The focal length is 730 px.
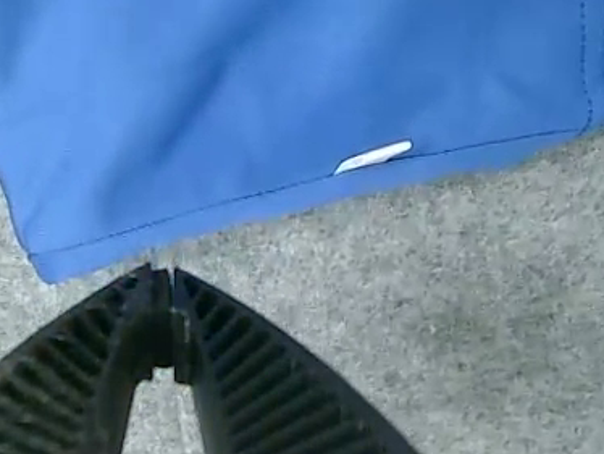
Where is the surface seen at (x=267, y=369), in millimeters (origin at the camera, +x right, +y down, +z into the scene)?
(-5, 21, 108)

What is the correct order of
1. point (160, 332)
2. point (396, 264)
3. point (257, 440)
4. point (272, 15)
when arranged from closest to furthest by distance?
point (257, 440), point (160, 332), point (272, 15), point (396, 264)

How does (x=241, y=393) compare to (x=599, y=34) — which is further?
(x=599, y=34)

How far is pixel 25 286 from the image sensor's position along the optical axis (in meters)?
0.226

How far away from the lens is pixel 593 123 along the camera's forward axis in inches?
7.97

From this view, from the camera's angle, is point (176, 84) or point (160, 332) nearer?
point (160, 332)

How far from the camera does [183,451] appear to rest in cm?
25.4

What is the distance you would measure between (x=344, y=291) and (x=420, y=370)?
39 mm

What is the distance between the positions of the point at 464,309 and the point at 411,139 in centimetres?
7.5

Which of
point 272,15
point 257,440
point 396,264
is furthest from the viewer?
point 396,264

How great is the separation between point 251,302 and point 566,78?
4.44 inches

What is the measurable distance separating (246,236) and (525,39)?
9.7cm

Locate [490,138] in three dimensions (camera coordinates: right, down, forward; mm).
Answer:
(49, -23, 198)

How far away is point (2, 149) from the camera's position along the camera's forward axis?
0.191 m

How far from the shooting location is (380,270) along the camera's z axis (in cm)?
23.9

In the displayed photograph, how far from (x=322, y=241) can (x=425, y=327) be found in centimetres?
4.6

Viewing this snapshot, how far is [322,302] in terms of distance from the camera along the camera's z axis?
0.241 metres

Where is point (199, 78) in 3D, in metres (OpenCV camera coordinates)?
(-0.027, -0.040, 0.191)

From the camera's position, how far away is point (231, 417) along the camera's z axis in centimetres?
9.9

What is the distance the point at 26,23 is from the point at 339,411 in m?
0.138

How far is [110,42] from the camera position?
0.611ft

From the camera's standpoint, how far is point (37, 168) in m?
0.191

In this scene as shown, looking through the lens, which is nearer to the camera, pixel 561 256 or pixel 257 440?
pixel 257 440
